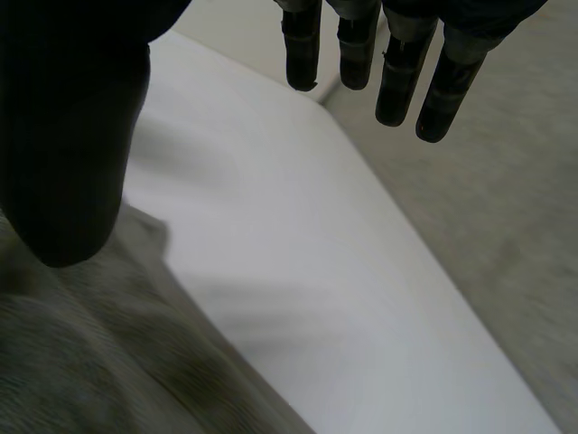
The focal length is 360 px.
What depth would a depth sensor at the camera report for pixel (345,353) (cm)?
35.7

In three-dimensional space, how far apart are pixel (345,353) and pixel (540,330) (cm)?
38.3

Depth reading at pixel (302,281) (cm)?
39.8

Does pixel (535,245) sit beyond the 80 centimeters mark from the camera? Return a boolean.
false

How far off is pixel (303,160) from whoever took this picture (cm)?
64.1

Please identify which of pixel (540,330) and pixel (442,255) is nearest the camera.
pixel (540,330)

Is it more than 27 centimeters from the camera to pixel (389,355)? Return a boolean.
true

